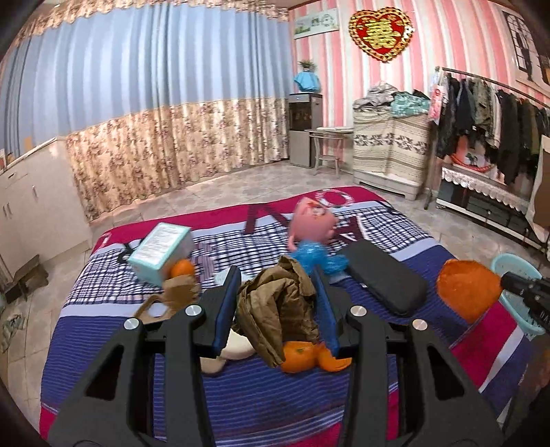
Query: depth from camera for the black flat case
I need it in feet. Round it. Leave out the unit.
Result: 1
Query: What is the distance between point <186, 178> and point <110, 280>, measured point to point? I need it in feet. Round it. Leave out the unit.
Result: 7
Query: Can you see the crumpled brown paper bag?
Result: yes
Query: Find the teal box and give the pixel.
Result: <160, 248>
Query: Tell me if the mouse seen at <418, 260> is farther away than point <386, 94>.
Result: can't see any mouse
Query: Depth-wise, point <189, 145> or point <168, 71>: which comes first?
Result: point <168, 71>
